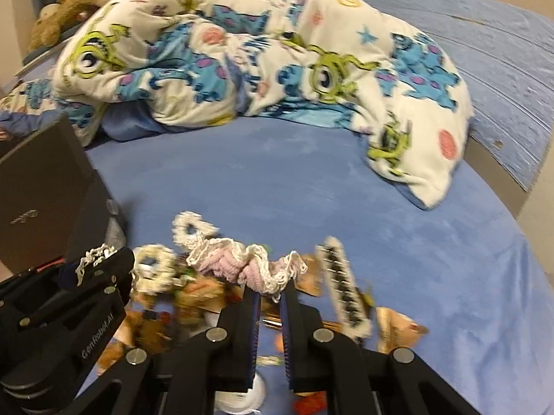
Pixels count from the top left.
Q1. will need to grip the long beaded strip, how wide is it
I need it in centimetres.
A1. 2.9

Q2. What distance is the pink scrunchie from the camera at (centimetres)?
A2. 12.5

